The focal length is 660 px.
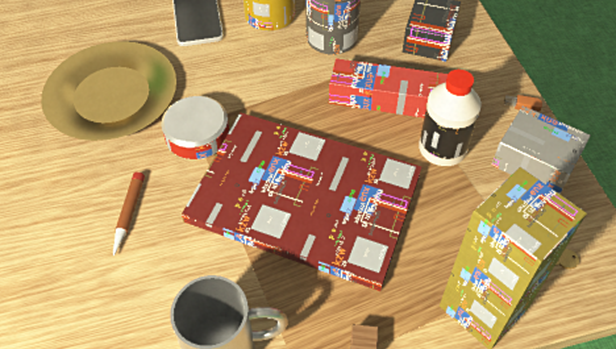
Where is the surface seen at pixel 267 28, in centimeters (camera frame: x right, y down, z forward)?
(-6.0, -21.8, 97.5)

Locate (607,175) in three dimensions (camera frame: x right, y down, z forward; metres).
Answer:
(0.779, 0.002, 1.753)

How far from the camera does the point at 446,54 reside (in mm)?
936

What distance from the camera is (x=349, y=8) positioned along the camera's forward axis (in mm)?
886

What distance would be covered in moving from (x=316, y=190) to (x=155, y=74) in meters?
0.302

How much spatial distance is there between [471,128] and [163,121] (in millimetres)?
382

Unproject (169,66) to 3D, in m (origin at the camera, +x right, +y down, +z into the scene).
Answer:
(-0.196, -0.153, 0.923)

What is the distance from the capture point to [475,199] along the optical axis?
81.3 cm

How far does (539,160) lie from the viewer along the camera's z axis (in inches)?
31.05

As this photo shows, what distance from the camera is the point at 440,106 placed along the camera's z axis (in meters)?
0.771

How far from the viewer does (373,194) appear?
797mm

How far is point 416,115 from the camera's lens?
2.902 feet

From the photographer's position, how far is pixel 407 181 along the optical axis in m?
0.807

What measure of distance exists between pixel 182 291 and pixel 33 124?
39.2 cm

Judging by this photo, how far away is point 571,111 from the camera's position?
188.0 centimetres

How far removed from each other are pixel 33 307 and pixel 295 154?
1.142ft

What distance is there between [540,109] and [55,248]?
63.9cm
